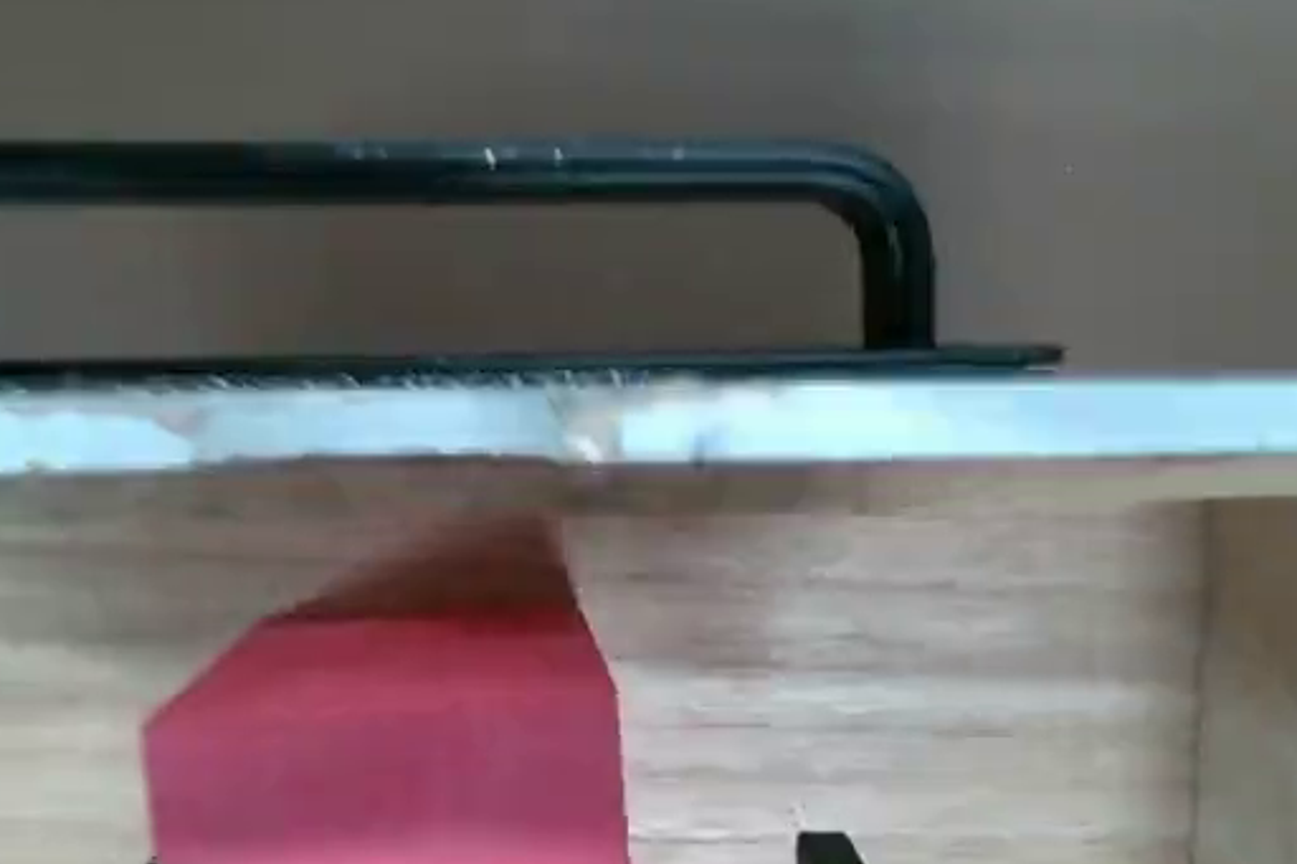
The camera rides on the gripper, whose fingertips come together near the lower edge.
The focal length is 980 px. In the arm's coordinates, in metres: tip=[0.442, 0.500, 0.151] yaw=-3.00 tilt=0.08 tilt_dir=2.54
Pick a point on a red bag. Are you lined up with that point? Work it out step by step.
Red bag: at (393, 834)
Going straight down, the gripper lands at: (516, 839)
Error right in the picture ≈ -0.014 m
Error up in the picture ≈ 0.022 m
Picture right, in the arm's axes = (cos(yaw), sin(yaw)) = (cos(-3.00), sin(-3.00)) = (-0.990, -0.141)
Picture up, in the arm's axes = (-sin(yaw), cos(yaw)) = (0.141, -0.990)
Move = error right · picture right + error up · picture up = -0.014 · (-0.990, -0.141) + 0.022 · (0.141, -0.990) = (0.017, -0.020) m
Goal = tip + move = (0.442, 0.500) + (0.017, -0.020) = (0.459, 0.480) m
Distance to move = √(0.017² + (-0.020)²) = 0.026 m
Lined up (within 0.02 m)? 0.026 ≥ 0.02, so no
